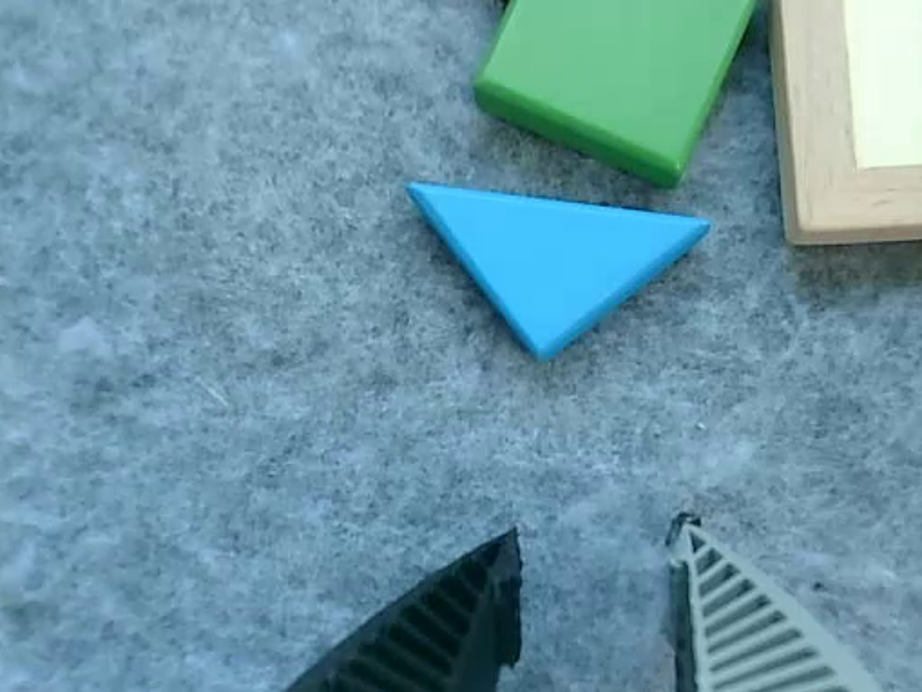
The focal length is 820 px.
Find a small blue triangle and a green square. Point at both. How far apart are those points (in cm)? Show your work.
Small blue triangle: at (557, 263), depth ≈ 12.2 cm
Green square: at (618, 80), depth ≈ 12.1 cm
Offset across the image ≈ 2.8 cm
Depth offset = 12.2 - 12.1 = 0.1 cm
Distance = √(offset across the image² + depth offset²) = √(2.8² + 0.1²) = 2.8 cm
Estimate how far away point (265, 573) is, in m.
0.126
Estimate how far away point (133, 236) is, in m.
0.130
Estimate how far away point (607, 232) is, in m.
0.122
